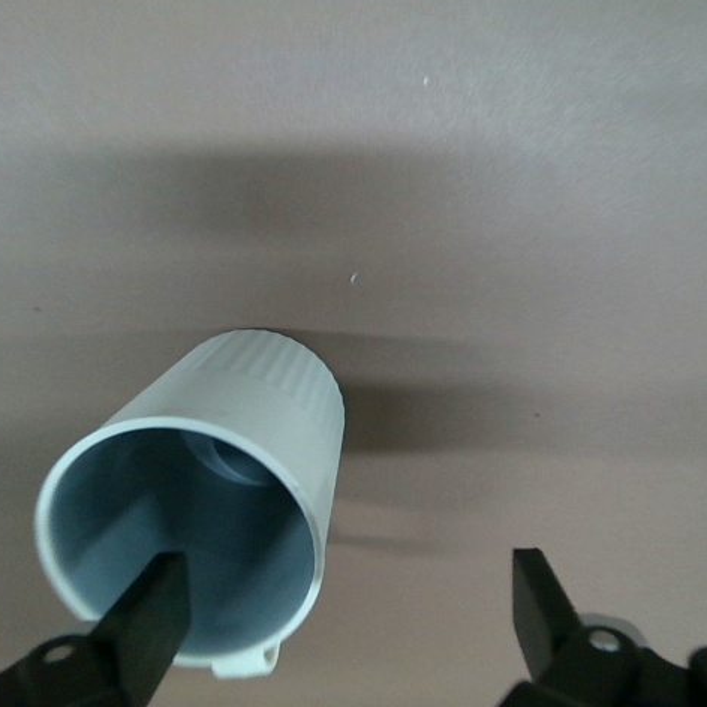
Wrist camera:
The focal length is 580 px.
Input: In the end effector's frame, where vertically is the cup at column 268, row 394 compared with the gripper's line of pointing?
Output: 0.043 m up
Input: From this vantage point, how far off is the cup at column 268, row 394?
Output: 0.184 m
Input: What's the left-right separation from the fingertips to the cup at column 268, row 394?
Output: 0.027 m to the left
